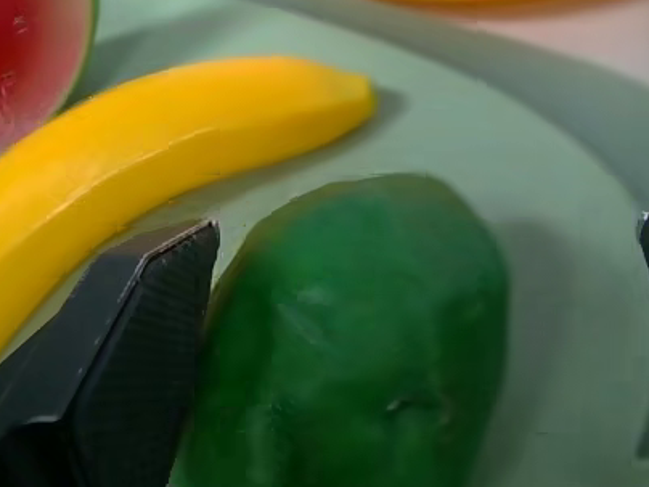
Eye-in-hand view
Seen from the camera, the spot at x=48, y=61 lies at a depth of 8.1 inches.
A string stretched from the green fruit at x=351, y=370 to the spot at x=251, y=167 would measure 4.0 inches.
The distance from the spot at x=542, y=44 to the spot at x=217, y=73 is 3.5 inches.
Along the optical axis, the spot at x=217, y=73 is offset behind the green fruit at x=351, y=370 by 3.4 inches.
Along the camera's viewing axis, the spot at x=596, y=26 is 6.6 inches out.
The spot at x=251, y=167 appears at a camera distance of 6.9 inches.
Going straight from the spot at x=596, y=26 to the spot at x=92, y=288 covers 6.0 inches.
